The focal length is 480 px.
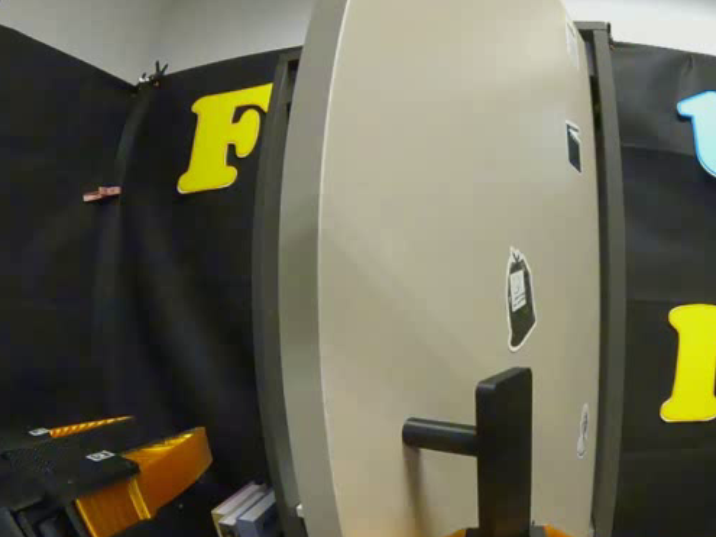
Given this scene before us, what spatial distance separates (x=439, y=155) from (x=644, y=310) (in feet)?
2.745

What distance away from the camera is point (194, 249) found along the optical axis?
1001 mm

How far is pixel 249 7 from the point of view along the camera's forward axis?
1.123 meters

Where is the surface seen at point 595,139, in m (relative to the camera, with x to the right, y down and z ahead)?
(0.206, -0.141, 0.371)

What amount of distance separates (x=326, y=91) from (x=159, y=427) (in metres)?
1.070

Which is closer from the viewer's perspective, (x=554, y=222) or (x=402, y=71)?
(x=402, y=71)

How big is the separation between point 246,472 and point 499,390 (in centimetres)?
101.3

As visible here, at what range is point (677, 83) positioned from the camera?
2.590 ft

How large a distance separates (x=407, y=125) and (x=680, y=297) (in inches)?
34.93

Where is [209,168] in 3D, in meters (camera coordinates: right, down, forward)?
(-0.352, -0.258, 1.014)

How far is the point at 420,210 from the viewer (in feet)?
0.534

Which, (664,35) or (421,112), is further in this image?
(664,35)

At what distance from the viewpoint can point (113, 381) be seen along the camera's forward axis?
96.7cm

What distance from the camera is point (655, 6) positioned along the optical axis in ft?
2.814

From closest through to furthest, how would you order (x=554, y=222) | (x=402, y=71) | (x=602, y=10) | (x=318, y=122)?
(x=318, y=122) → (x=402, y=71) → (x=554, y=222) → (x=602, y=10)

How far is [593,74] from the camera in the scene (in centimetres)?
37.3

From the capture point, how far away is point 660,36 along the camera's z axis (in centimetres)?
84.0

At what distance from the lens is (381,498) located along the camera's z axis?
0.130 m

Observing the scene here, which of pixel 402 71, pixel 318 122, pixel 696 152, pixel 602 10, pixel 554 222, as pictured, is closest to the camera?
pixel 318 122

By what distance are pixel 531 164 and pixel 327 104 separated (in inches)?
6.12

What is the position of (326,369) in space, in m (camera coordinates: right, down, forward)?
(-0.009, 0.031, 0.124)
